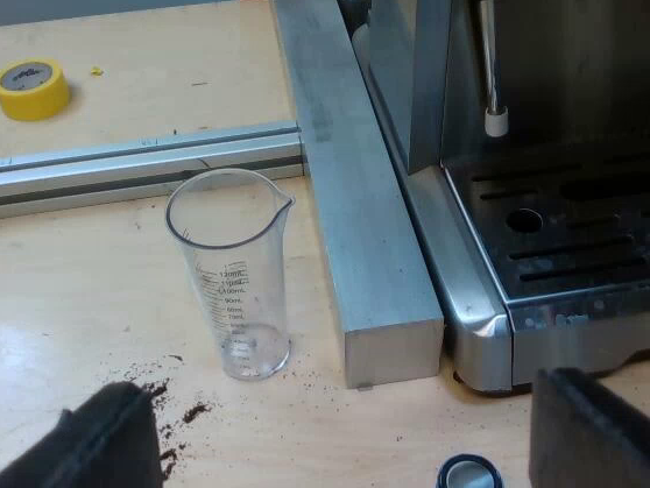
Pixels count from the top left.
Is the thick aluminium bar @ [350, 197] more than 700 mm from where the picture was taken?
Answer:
No
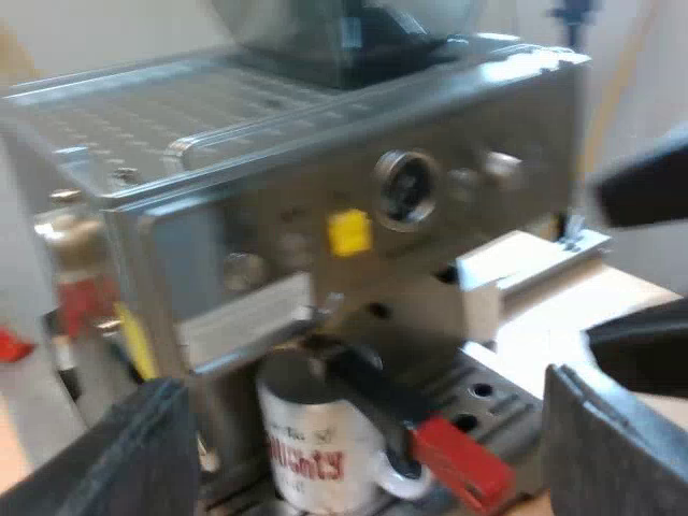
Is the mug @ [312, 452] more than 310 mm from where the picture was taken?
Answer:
Yes
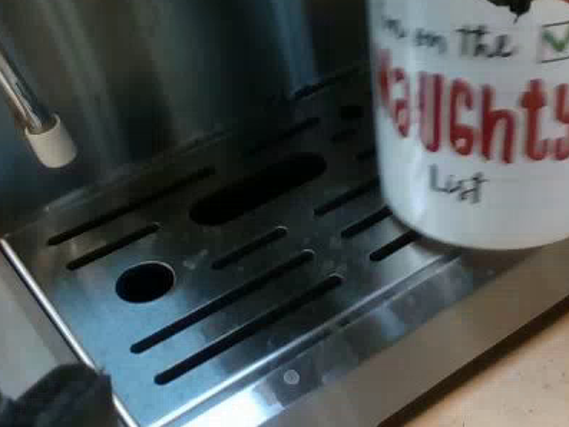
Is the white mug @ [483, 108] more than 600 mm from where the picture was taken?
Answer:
No
